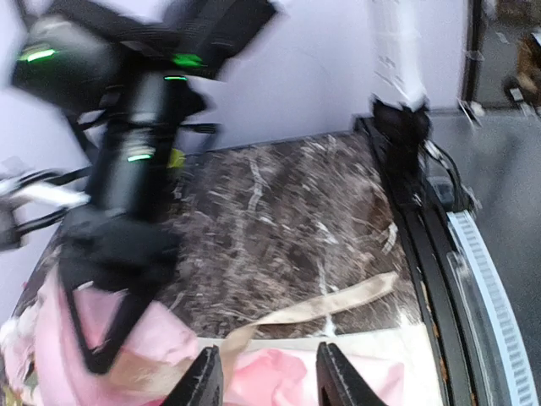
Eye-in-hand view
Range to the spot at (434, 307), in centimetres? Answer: The depth is 29.2 centimetres.
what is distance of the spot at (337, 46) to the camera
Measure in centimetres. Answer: Roughly 53.6 centimetres.
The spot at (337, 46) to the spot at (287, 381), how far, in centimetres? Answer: Somewhere around 59.7 centimetres.
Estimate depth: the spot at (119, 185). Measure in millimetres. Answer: 148 millimetres from the camera.
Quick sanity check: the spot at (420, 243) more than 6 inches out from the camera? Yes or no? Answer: yes
